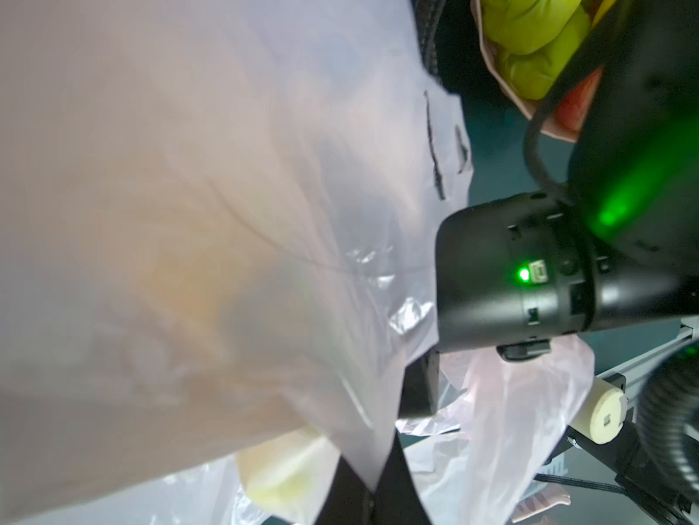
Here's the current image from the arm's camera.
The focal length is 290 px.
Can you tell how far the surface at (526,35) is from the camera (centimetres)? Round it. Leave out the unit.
20
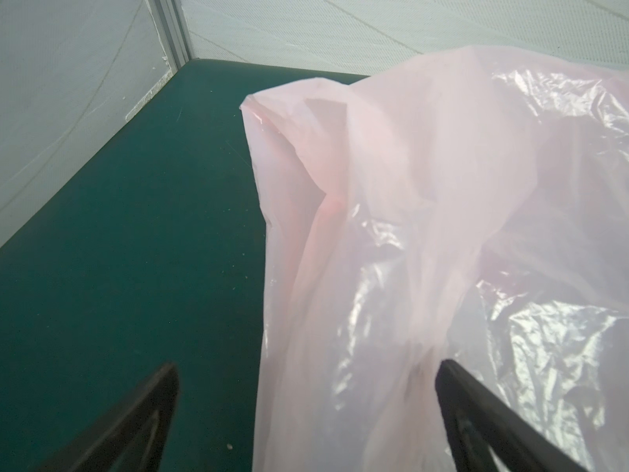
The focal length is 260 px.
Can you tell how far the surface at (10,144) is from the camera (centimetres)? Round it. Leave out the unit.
23
